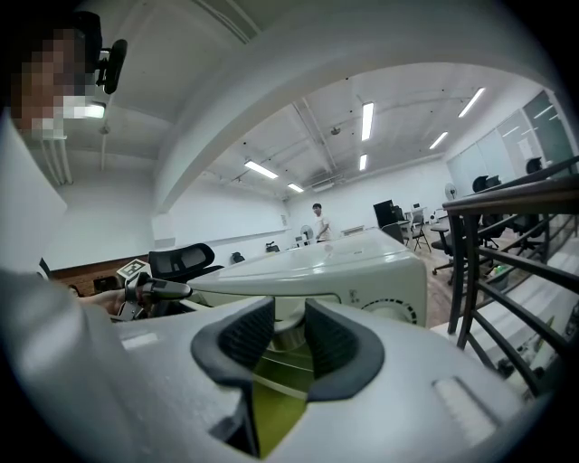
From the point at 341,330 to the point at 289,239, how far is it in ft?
20.01

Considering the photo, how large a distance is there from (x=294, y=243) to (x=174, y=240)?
4.51 metres

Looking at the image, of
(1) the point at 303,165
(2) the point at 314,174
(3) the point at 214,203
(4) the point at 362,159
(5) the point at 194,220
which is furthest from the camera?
(2) the point at 314,174

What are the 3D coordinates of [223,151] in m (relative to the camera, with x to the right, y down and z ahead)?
(-0.735, -0.870, 1.285)

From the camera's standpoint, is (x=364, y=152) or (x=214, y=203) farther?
(x=364, y=152)

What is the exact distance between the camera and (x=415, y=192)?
408.3 centimetres

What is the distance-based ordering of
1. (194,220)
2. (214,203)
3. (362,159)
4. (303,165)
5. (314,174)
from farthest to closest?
(314,174)
(303,165)
(362,159)
(214,203)
(194,220)

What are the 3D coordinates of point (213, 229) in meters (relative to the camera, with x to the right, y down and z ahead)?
(-1.922, -0.037, 3.142)

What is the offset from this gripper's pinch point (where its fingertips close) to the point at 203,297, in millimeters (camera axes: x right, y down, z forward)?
(-166, 79, 119)

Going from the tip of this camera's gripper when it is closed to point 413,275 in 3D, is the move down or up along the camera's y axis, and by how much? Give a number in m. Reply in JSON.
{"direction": "up", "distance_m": 0.020}

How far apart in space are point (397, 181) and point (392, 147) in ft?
4.31

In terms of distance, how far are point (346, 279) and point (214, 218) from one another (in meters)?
3.70

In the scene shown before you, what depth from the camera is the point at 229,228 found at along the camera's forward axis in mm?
3558

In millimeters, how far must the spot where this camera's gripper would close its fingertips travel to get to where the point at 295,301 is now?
37

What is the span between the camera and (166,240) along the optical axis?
6.736 feet

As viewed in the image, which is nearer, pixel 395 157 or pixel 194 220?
pixel 194 220

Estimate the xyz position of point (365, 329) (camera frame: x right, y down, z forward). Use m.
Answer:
(0.039, 0.052, 0.057)

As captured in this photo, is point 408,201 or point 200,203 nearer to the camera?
point 200,203

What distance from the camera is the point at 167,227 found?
2117 mm

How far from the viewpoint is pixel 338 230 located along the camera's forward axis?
5508 mm

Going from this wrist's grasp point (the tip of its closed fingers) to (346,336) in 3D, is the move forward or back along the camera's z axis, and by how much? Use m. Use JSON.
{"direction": "back", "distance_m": 0.047}

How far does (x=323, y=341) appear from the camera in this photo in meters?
0.08

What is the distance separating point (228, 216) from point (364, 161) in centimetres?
457.4

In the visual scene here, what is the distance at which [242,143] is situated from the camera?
2.69 meters

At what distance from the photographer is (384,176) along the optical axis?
460.9cm

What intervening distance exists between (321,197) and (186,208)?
495.2 cm

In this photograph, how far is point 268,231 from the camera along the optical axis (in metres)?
4.98
